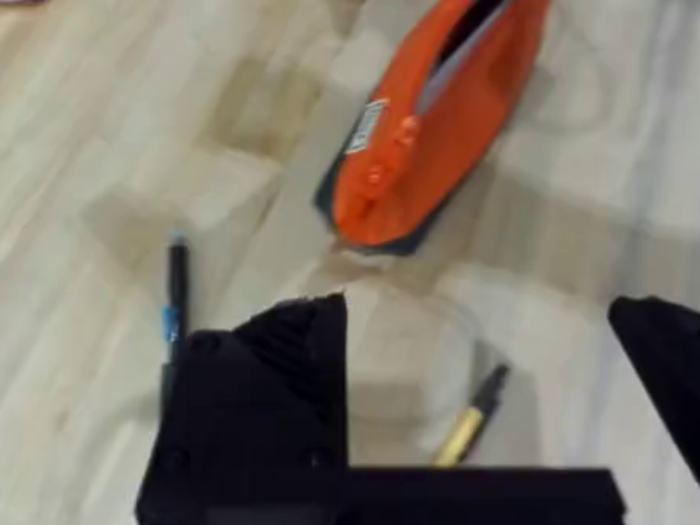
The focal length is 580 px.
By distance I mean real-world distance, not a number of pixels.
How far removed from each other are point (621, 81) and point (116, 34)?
377mm

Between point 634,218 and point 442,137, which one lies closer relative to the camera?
point 442,137

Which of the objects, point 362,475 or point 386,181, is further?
point 386,181

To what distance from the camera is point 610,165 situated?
42.0 centimetres

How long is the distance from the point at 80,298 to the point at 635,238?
37.1 cm

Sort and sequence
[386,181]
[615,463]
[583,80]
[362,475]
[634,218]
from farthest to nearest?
[583,80] → [634,218] → [615,463] → [386,181] → [362,475]

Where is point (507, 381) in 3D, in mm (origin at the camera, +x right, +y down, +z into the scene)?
(99, 75, 365)

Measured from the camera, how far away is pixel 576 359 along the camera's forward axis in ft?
1.23

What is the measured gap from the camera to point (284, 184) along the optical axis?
392mm

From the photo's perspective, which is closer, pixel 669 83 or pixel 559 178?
pixel 559 178

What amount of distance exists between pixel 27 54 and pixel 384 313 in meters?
0.31

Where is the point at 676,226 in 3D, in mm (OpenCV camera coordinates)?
(231, -26, 410)

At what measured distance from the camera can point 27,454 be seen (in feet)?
1.07

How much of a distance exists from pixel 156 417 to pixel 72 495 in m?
0.06

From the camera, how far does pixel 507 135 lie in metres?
0.42

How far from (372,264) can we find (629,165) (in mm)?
205

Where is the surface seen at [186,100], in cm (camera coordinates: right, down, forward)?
(-11.5, -11.3, 40.6)

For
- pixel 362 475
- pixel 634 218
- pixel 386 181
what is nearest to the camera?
pixel 362 475

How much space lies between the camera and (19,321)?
13.74 inches

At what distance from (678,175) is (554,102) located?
0.10 meters

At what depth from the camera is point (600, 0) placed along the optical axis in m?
0.47

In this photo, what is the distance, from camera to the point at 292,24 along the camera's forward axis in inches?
17.04

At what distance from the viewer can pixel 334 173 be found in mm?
388
